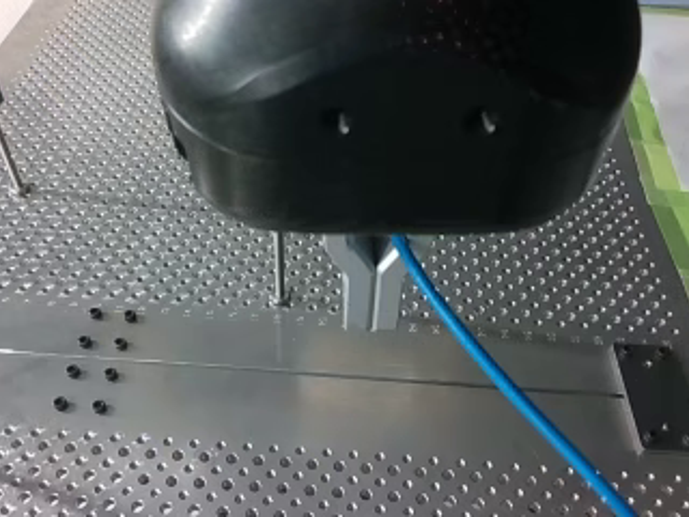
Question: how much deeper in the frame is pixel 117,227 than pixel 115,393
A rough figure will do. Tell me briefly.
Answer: 13 centimeters more distance.

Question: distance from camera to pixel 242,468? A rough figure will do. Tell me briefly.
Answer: 47 centimeters.

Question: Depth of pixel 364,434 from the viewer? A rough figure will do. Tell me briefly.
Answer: 50 centimeters or so.

